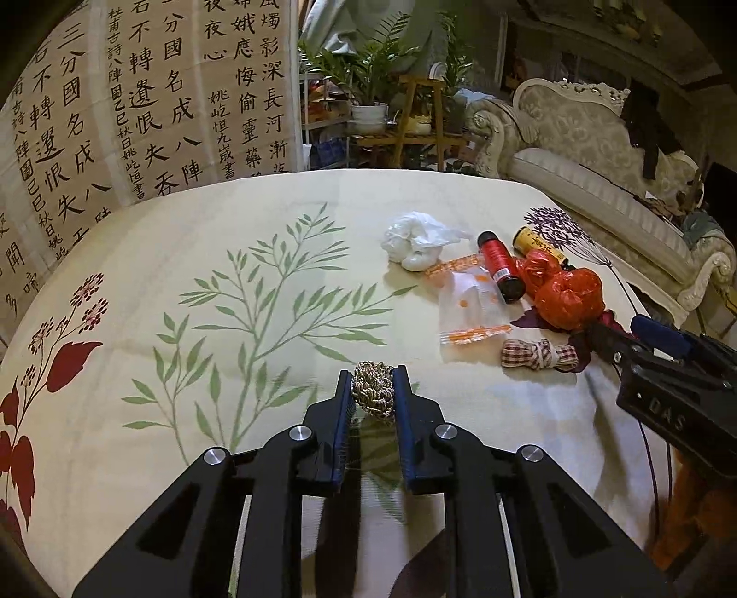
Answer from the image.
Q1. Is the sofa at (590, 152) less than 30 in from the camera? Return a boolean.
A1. false

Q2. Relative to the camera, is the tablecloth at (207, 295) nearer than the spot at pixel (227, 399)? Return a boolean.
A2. false

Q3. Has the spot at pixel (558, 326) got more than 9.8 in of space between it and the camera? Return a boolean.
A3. false

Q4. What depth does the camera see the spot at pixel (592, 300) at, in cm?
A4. 14.6 cm

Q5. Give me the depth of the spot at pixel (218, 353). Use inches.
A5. 6.0 in

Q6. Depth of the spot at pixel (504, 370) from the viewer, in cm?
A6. 15.2 cm

